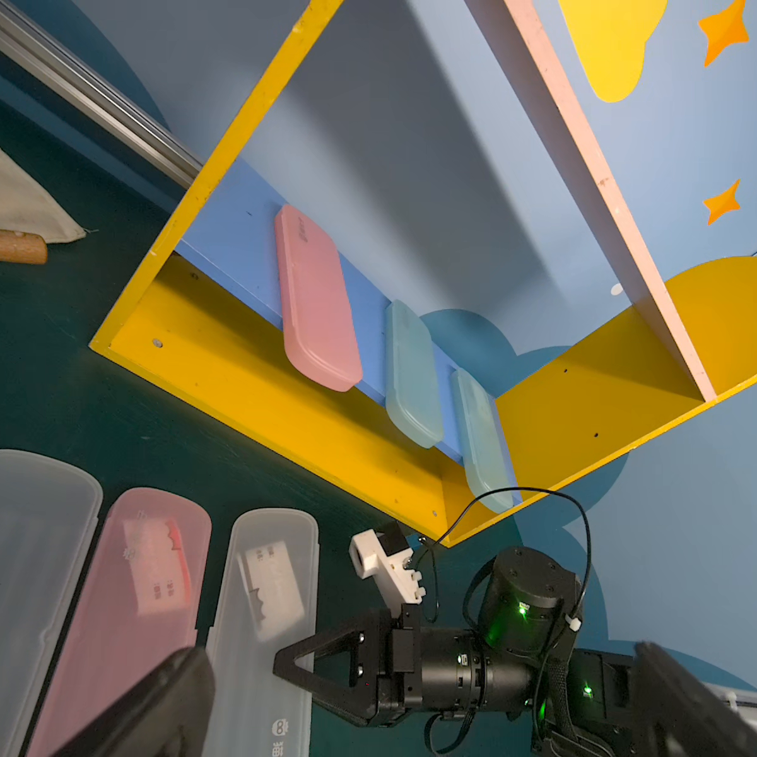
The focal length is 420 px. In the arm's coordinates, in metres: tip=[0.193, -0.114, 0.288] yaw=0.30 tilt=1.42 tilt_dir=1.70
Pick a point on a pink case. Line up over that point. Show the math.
Pink case: pixel (318, 319)
Spot straight below the gripper: below the picture
Error right in the picture ~ -0.001 m
Error up in the picture ~ 0.295 m
Picture right, in the arm's axes = (cos(yaw), sin(yaw)) = (cos(0.30), sin(0.30)) = (0.955, 0.296)
Picture up, in the arm's axes = (-sin(yaw), cos(yaw)) = (-0.296, 0.955)
Move = error right * picture right + error up * picture up = -0.001 * (0.955, 0.296) + 0.295 * (-0.296, 0.955) = (-0.088, 0.281) m
Goal = tip + move = (0.193, -0.114) + (-0.088, 0.281) = (0.105, 0.167) m
Length of the move = sqrt((-0.088)**2 + 0.281**2) = 0.294 m
Lined up before the move (within 0.02 m)? 0.294 >= 0.02, so no
